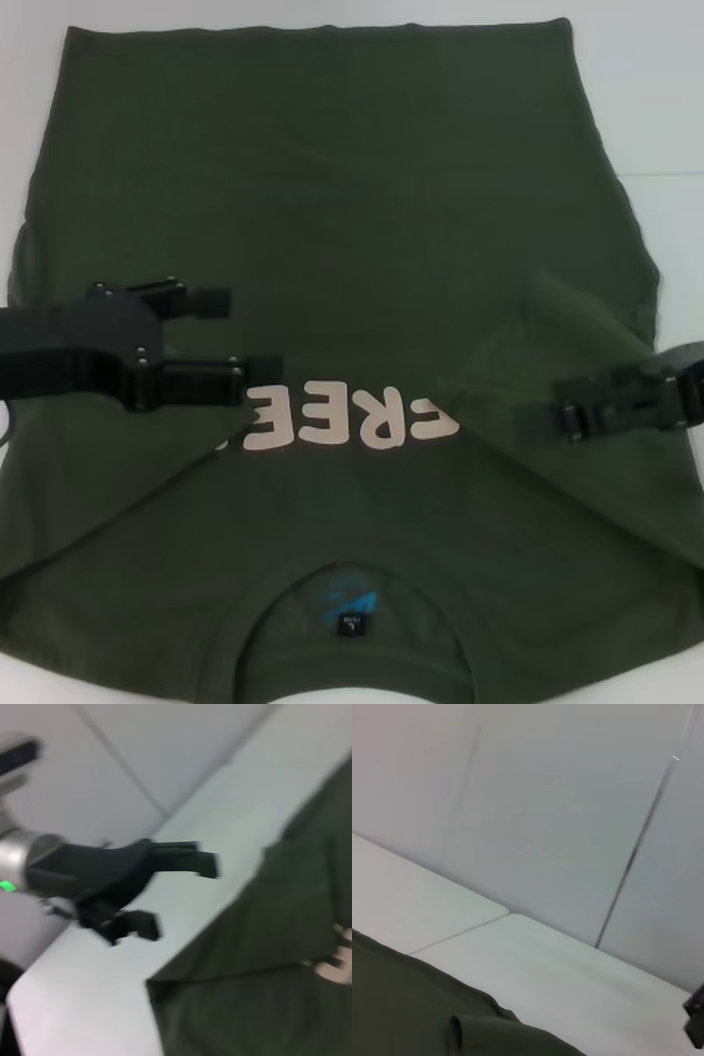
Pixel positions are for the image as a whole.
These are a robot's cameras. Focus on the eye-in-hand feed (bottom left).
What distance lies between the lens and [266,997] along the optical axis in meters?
0.428

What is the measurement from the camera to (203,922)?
0.588m

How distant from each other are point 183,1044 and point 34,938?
49.4 centimetres

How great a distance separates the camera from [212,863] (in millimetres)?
384

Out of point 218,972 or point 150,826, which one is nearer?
point 218,972

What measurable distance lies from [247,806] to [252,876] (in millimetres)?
173

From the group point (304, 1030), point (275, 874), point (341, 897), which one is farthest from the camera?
point (275, 874)

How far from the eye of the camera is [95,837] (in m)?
0.850

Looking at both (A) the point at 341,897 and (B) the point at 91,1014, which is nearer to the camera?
(A) the point at 341,897

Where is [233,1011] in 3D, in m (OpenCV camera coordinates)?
(0.058, 0.132, 0.444)

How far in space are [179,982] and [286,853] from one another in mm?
212

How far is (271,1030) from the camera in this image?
0.402 m

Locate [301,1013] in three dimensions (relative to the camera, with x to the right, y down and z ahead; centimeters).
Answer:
(11.2, 11.9, 39.4)

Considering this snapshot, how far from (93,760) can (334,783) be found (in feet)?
1.389

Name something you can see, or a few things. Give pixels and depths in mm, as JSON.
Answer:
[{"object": "shirt", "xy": [301, 946], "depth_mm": 445}]

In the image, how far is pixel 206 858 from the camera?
0.382m

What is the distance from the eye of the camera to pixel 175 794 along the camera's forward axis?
2.951 feet

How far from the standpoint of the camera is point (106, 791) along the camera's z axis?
83.4 centimetres
